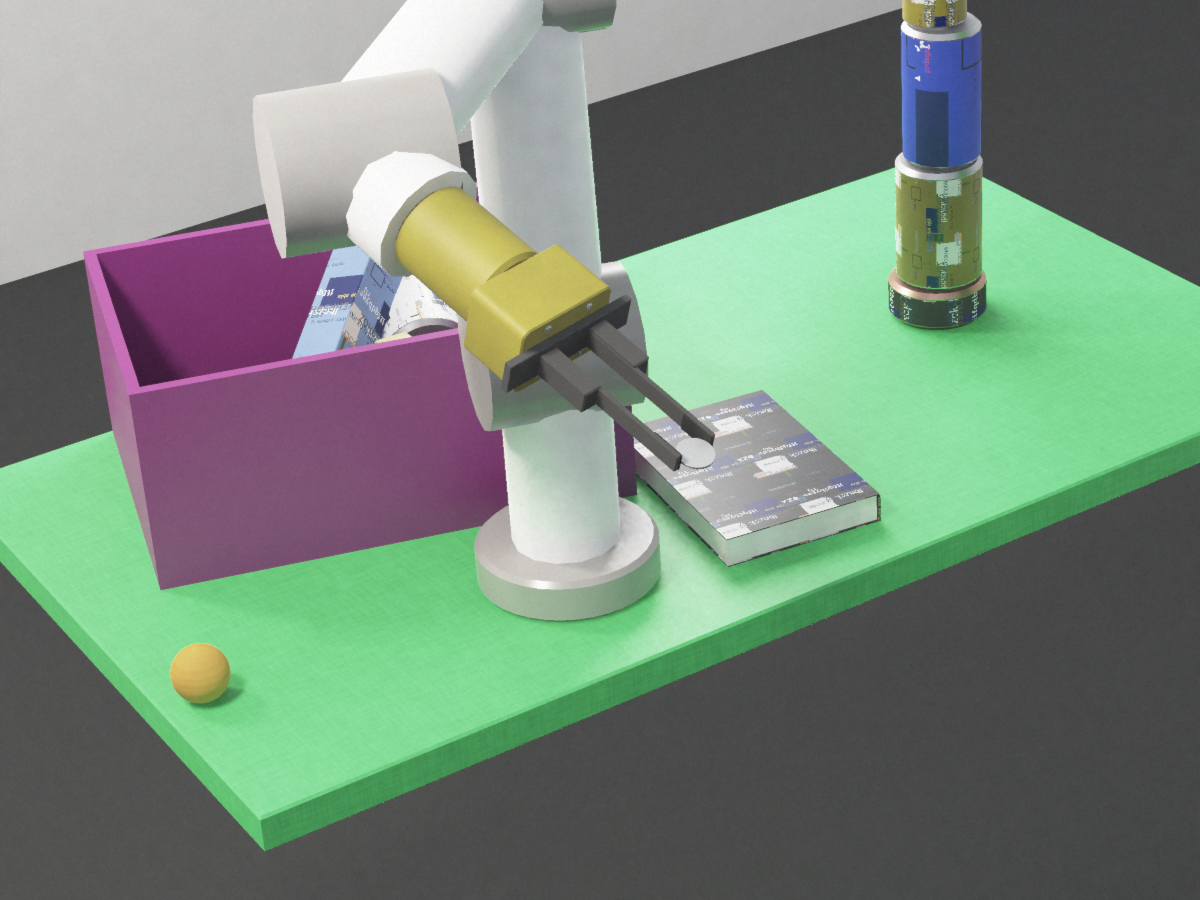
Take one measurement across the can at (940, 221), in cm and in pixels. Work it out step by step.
Physical size ~ 7.2 cm
Edges: (896, 221), (981, 221)
Size in pixels = 981 - 896 = 85 px
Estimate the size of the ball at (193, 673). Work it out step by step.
Physical size ~ 4.2 cm
Edges: (170, 673), (230, 673)
Size in pixels = 230 - 170 = 60 px
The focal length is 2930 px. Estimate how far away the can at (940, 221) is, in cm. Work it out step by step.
Distance from the camera = focal length * physical size / size in pixels = 2930 * 7.2 / 85 = 248.2 cm
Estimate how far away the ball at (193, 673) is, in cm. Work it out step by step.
Distance from the camera = focal length * physical size / size in pixels = 2930 * 4.2 / 60 = 205.1 cm
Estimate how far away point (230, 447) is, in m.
2.187
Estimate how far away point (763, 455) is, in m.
2.300
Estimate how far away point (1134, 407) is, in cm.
238.1
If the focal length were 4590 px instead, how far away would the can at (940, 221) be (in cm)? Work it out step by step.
Distance from the camera = focal length * physical size / size in pixels = 4590 * 7.2 / 85 = 388.8 cm
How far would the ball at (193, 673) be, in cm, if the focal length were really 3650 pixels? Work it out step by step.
Distance from the camera = focal length * physical size / size in pixels = 3650 * 4.2 / 60 = 255.5 cm
